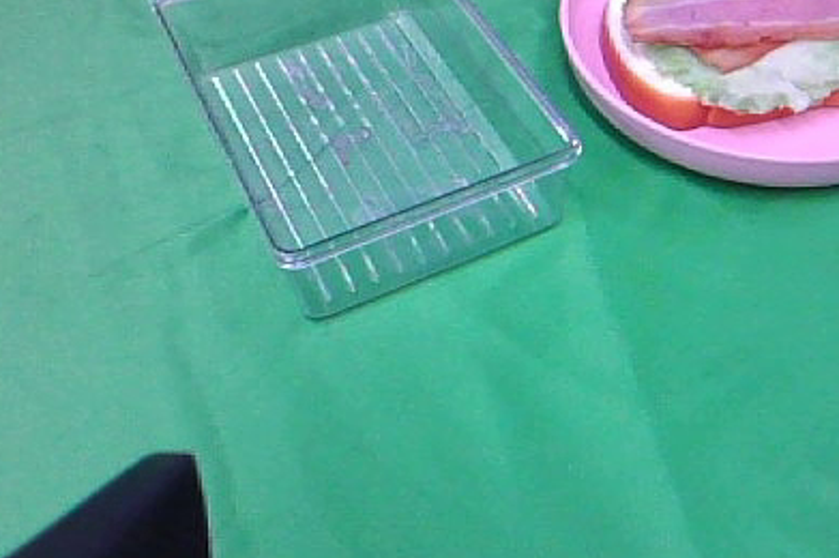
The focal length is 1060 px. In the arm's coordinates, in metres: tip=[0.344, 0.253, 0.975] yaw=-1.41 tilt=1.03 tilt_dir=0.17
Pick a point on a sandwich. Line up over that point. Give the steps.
Sandwich: at (745, 37)
Where the gripper would land: below the picture
Error right in the picture: about 0.104 m
Error up in the picture: about 0.340 m
Picture right, in the arm's axes = (cos(yaw), sin(yaw)) = (cos(-1.41), sin(-1.41)) = (0.160, -0.987)
Picture up, in the arm's axes = (-sin(yaw), cos(yaw)) = (0.987, 0.160)
Move = error right * picture right + error up * picture up = 0.104 * (0.160, -0.987) + 0.340 * (0.987, 0.160) = (0.352, -0.048) m
Target = tip + move = (0.344, 0.253) + (0.352, -0.048) = (0.696, 0.205) m
Length of the move = sqrt(0.352^2 + (-0.048)^2) = 0.355 m
Already lined up (within 0.02 m)? 0.355 >= 0.02, so no
